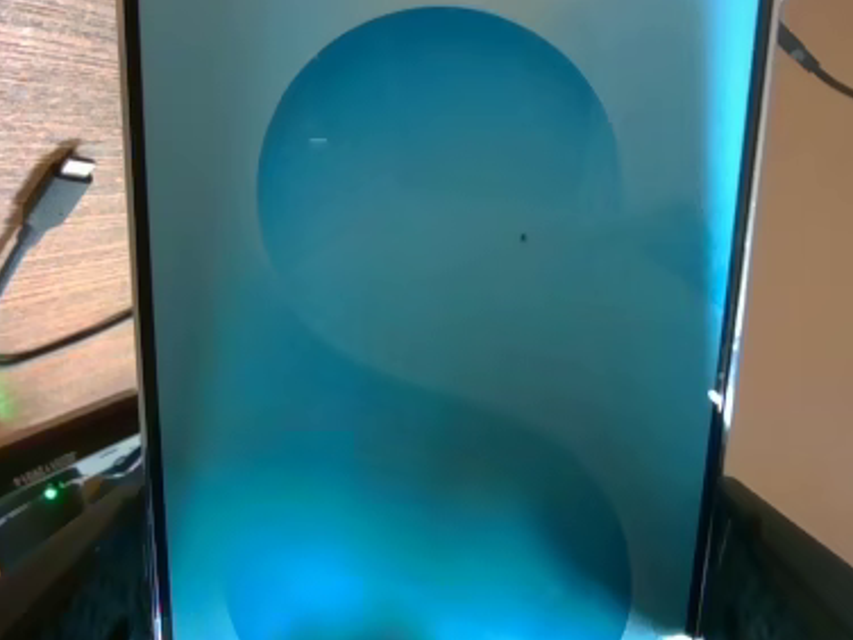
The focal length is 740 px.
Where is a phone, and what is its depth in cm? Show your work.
Location: (443, 32)
Endpoints: (134, 258), (745, 258)
Span in pixels = 745 - 134 = 611 px
Physical span ≈ 7.2 cm
Distance = focal length * physical span / span in pixels = 740 * 7.2 / 611 = 8.7 cm
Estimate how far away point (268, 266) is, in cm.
8.8
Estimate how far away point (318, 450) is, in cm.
9.2
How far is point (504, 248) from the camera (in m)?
0.086
